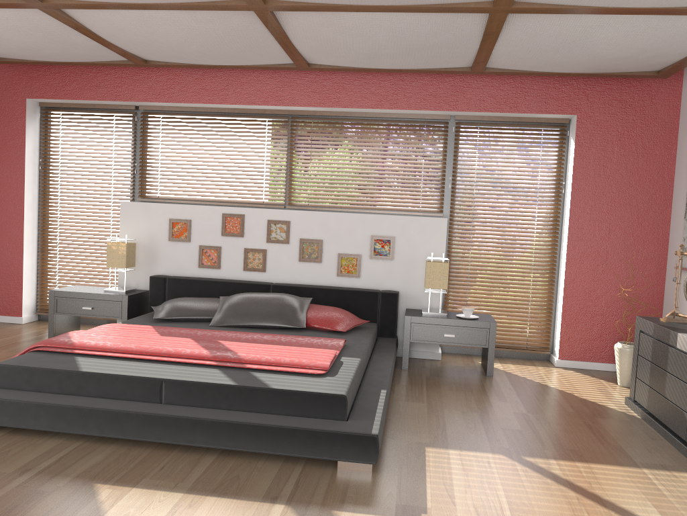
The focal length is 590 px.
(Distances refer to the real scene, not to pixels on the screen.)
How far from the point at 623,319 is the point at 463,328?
1.45 meters

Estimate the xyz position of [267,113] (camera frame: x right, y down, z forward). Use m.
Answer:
(-0.70, -1.32, 5.44)

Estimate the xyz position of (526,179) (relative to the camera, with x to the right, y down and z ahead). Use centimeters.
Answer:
(159, -68, 515)

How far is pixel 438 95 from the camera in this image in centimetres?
503

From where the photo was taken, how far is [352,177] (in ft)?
17.7

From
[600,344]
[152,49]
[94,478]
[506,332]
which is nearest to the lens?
[94,478]

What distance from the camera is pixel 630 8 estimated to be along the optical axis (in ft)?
10.6

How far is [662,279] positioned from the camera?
193 inches

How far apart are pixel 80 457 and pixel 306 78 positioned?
3.59 meters

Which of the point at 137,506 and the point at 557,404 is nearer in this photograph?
the point at 137,506

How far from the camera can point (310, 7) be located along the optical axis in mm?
3461

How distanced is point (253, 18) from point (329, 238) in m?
1.96

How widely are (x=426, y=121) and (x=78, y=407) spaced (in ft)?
12.0

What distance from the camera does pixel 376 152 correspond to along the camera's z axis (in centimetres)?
530

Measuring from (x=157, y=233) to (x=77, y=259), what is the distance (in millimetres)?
1010

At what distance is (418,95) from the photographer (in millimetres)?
5052

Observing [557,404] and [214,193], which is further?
[214,193]

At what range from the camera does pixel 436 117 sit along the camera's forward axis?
520 cm

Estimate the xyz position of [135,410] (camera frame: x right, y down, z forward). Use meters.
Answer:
(-0.99, 0.72, 2.82)

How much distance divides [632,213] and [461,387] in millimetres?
2107

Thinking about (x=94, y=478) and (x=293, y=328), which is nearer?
(x=94, y=478)

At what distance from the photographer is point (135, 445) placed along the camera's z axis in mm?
2873

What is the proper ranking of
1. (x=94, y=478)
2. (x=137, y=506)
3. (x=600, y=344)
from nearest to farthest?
(x=137, y=506), (x=94, y=478), (x=600, y=344)
